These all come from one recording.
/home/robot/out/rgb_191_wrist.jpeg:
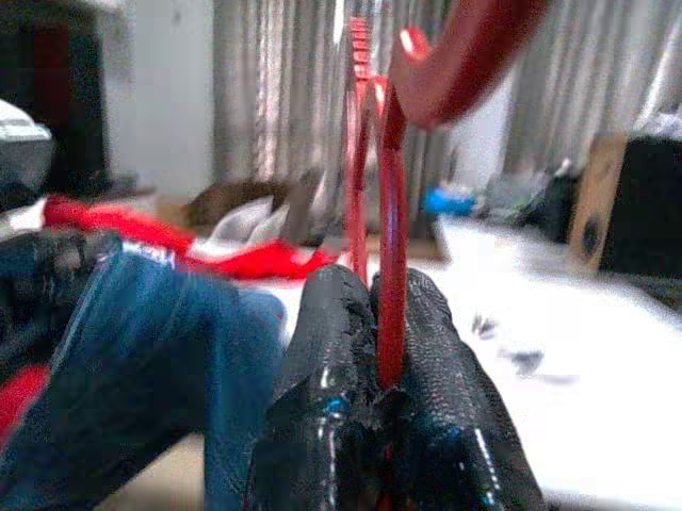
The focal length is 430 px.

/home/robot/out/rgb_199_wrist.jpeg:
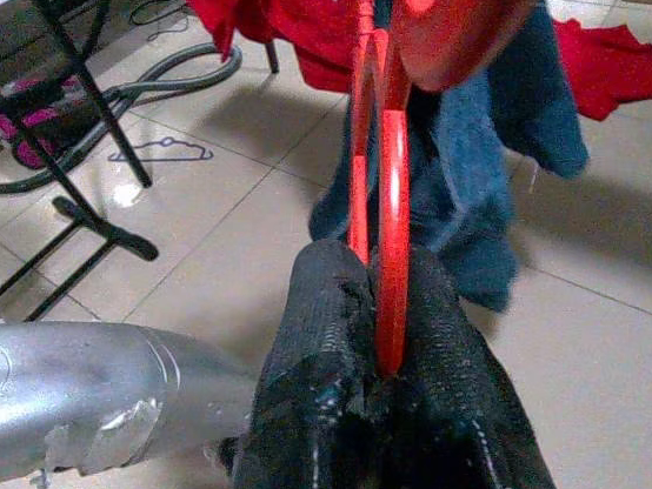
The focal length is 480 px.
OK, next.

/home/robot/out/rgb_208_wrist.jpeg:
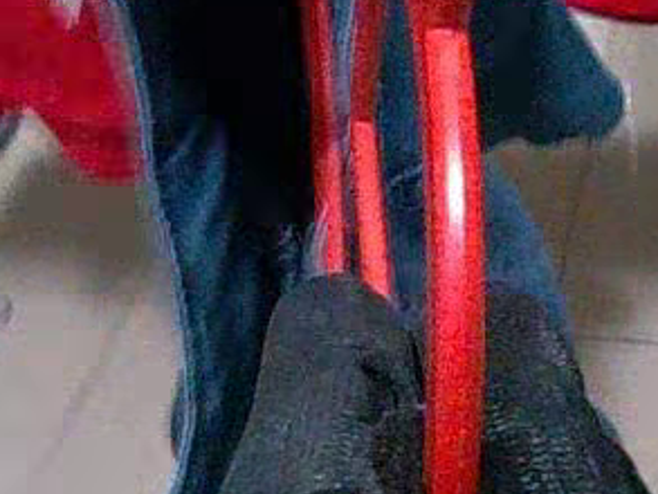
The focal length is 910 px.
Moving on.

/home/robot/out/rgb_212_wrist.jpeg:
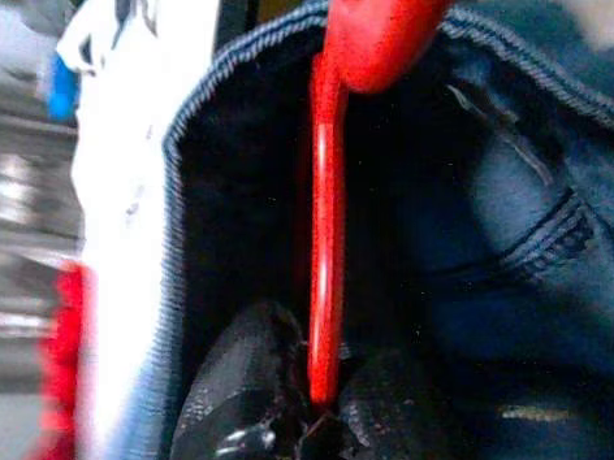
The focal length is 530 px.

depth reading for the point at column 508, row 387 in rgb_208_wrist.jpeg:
7 cm.
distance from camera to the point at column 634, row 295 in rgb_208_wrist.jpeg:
92 cm.
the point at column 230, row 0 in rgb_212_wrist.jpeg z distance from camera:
31 cm.
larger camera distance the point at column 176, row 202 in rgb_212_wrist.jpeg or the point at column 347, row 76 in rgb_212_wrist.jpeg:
The point at column 176, row 202 in rgb_212_wrist.jpeg.
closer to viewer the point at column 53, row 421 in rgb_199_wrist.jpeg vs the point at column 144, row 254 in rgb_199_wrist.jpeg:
The point at column 53, row 421 in rgb_199_wrist.jpeg.
